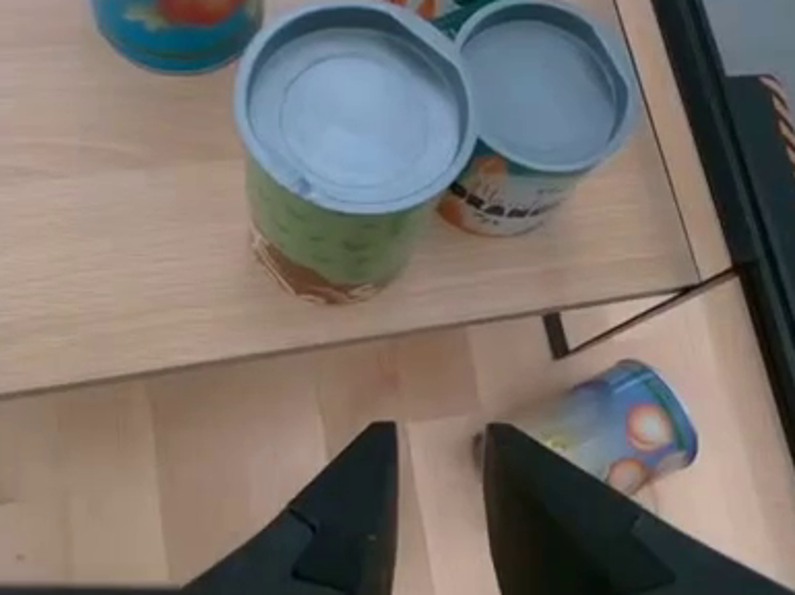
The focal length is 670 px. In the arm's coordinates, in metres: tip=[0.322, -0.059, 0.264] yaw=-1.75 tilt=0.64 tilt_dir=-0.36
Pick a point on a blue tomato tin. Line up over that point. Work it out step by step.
Blue tomato tin: at (178, 17)
Spot straight below the gripper: (354, 492)
Gap right in the picture ≈ -0.067 m
Gap up in the picture ≈ 0.157 m
Picture right, in the arm's axes = (cos(yaw), sin(yaw)) = (cos(-1.75), sin(-1.75)) = (-0.178, -0.984)
Picture up, in the arm's axes = (-sin(yaw), cos(yaw)) = (0.984, -0.178)
Move = gap right · picture right + gap up · picture up = -0.067 · (-0.178, -0.984) + 0.157 · (0.984, -0.178) = (0.166, 0.038) m
New position = tip + move = (0.322, -0.059) + (0.166, 0.038) = (0.488, -0.021) m
Length of the move = √(0.166² + 0.038²) = 0.170 m
Already lined up (within 0.02 m)? 0.170 ≥ 0.02, so no
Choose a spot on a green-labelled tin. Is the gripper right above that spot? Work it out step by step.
Green-labelled tin: at (352, 94)
Spot straight below the gripper: (354, 492)
Gap right in the picture ≈ -0.011 m
Gap up in the picture ≈ 0.099 m
Picture right, in the arm's axes = (cos(yaw), sin(yaw)) = (cos(-1.75), sin(-1.75)) = (-0.178, -0.984)
Picture up, in the arm's axes = (-sin(yaw), cos(yaw)) = (0.984, -0.178)
Move = gap right · picture right + gap up · picture up = -0.011 · (-0.178, -0.984) + 0.099 · (0.984, -0.178) = (0.099, -0.007) m
New position = tip + move = (0.322, -0.059) + (0.099, -0.007) = (0.421, -0.066) m
Length of the move = √(0.099² + (-0.007)²) = 0.099 m
Lined up (within 0.02 m)? 0.099 ≥ 0.02, so no
